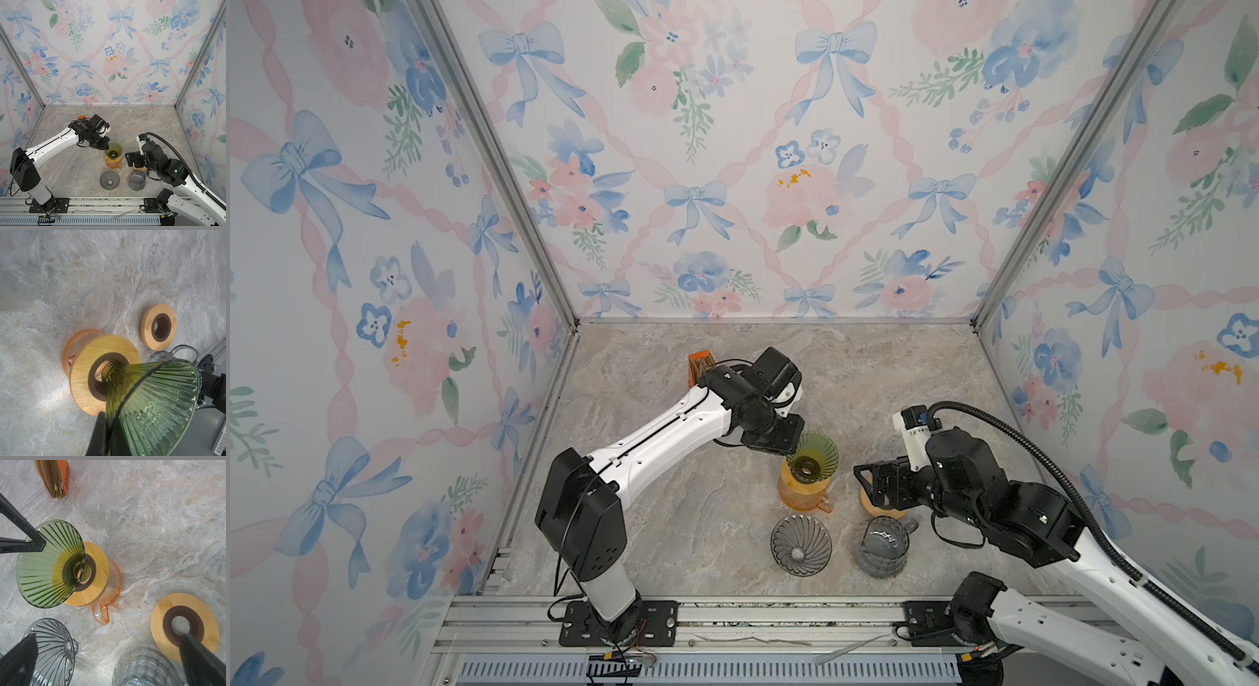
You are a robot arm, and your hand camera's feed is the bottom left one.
### Lateral offset, tool tip to the green dripper at (37,575)? Report lengths in cm. Number only. Use signs: + is right.
-9.2

### Lateral offset, tool tip to the coffee filters at (47,465)? Report lengths in cm. Number only. Positive means right.
-15.8

### The coffee filters at (47,465): how far above or below the gripper axis, as the wrist camera sees it? Report lengths in cm. Number only. Positive means up.
10.6

